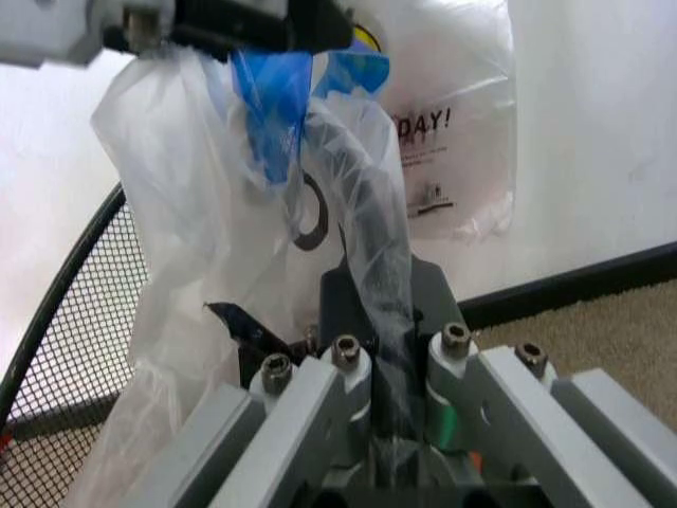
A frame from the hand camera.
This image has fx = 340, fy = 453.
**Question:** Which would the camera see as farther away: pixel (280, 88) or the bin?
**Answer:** the bin

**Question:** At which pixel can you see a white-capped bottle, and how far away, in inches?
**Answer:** I don't see the white-capped bottle anywhere in the frame.

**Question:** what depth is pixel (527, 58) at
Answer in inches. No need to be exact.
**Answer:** 14 inches

